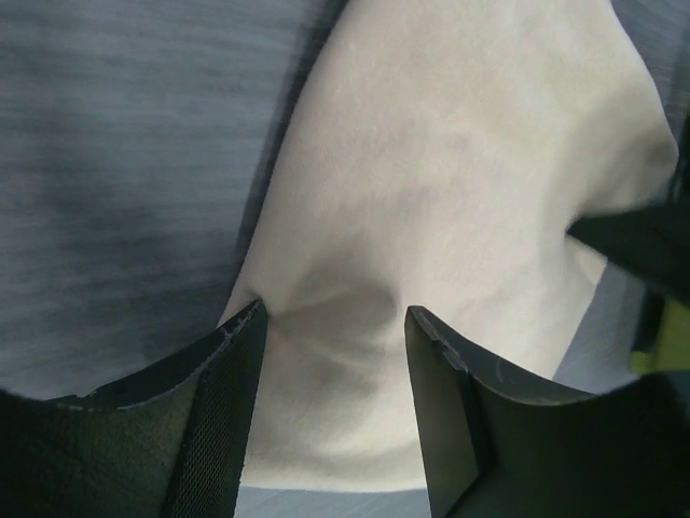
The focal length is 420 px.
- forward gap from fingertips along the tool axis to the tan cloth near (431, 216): 42 mm
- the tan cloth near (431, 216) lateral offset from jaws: right by 38 mm
